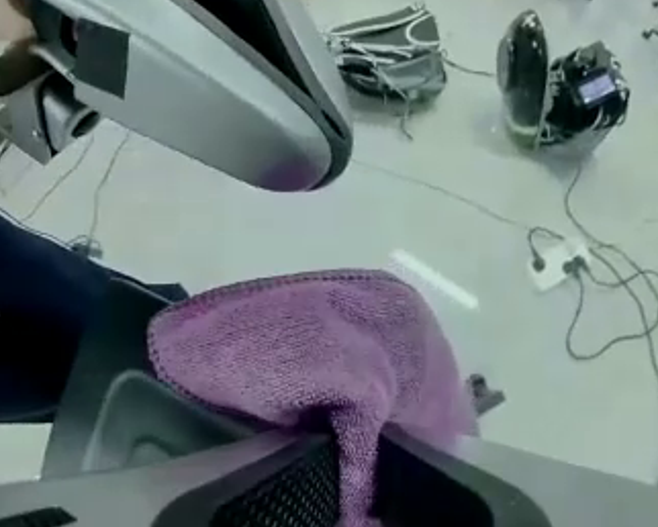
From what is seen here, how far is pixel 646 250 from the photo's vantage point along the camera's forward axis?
720 mm

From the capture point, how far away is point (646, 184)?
2.647ft

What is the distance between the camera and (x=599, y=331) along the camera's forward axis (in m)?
0.66

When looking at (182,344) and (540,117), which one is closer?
(182,344)

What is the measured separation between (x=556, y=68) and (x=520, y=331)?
2.861 feet

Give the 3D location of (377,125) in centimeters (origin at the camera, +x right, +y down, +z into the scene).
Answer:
(15.8, -47.7, 100.7)

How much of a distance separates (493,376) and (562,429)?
0.24m

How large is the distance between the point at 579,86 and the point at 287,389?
3.525 ft

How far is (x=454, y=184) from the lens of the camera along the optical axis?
0.89 meters

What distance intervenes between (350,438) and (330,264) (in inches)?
29.56

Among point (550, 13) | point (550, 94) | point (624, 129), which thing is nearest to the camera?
point (550, 94)

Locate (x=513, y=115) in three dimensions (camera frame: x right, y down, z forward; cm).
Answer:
(58.0, -48.2, 83.3)

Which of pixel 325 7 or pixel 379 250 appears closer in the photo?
pixel 379 250

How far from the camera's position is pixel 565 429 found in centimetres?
59.2

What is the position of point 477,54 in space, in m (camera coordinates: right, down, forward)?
(0.637, -0.945, 1.136)

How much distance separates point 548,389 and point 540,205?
0.55m

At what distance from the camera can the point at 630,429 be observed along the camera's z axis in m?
0.55

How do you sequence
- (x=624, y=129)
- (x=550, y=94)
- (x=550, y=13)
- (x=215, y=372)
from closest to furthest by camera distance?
1. (x=215, y=372)
2. (x=550, y=94)
3. (x=624, y=129)
4. (x=550, y=13)

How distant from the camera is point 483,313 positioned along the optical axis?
28.88 inches

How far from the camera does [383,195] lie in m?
0.90

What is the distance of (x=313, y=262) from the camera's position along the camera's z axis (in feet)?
2.77

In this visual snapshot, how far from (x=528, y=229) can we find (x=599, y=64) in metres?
0.55

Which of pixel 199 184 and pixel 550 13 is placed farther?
pixel 550 13
